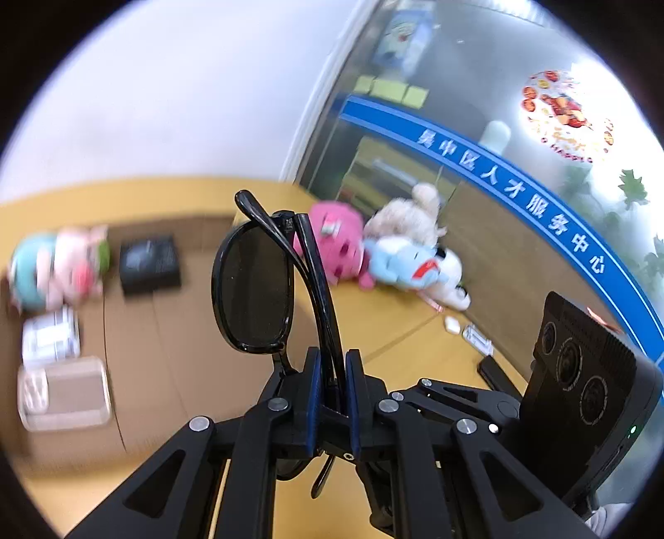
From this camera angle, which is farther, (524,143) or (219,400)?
(524,143)

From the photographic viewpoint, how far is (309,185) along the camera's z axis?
1.028 meters

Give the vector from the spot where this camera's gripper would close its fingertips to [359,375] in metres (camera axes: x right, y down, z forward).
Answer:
(0.010, -0.001, -0.038)

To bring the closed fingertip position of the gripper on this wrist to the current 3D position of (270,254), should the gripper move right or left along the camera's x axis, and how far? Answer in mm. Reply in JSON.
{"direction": "left", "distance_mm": 28}

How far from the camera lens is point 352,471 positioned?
0.252 metres

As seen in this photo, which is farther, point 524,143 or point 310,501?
point 524,143

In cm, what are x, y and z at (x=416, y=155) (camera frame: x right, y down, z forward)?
(26.2, -41.2, 69.5)

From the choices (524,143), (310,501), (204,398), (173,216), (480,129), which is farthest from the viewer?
(480,129)

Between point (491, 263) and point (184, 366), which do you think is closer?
point (184, 366)

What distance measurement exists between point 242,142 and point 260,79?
237mm

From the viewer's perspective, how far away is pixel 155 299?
1.044ft

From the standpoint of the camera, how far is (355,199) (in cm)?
91.0

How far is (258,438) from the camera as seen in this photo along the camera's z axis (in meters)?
0.060

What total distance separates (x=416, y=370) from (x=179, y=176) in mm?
873

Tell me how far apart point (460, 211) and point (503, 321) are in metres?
0.336

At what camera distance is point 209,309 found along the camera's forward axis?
0.356 m

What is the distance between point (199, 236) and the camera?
416 millimetres

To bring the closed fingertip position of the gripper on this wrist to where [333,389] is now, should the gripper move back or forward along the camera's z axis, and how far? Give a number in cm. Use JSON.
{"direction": "back", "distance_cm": 2.1}

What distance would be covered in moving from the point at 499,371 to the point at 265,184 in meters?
0.948

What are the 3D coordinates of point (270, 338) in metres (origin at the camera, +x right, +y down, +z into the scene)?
(-0.029, 0.024, 0.113)

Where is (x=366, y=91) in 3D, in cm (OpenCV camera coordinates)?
(12.5, -72.8, 74.4)

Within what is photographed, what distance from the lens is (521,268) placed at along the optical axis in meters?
0.544

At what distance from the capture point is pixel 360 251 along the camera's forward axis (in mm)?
518

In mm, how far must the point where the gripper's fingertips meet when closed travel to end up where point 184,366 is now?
241

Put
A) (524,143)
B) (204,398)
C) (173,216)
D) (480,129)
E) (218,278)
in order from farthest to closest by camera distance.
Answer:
(480,129), (524,143), (173,216), (204,398), (218,278)

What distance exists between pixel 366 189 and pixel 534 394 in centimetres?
86.5

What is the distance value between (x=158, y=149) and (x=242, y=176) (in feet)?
1.144
